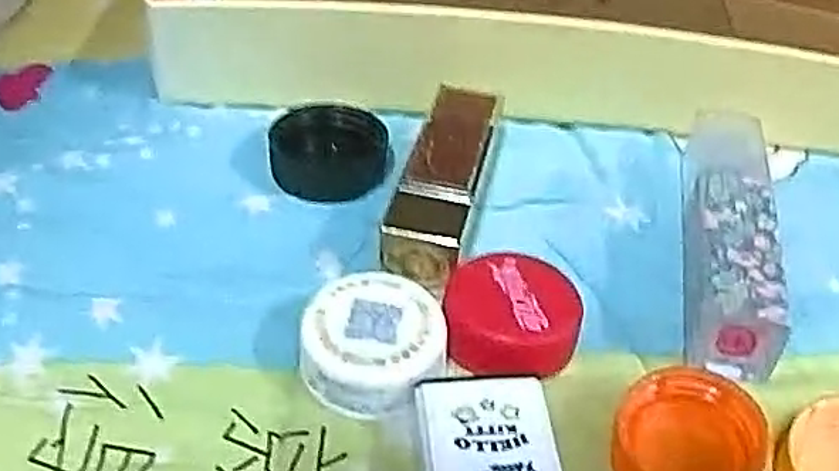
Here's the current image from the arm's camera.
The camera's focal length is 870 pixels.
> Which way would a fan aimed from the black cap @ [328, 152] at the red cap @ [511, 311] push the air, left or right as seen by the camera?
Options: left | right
right
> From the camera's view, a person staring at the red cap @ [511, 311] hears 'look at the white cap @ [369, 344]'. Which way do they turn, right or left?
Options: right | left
left
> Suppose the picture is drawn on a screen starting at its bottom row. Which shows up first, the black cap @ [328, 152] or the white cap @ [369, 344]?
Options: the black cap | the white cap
the white cap
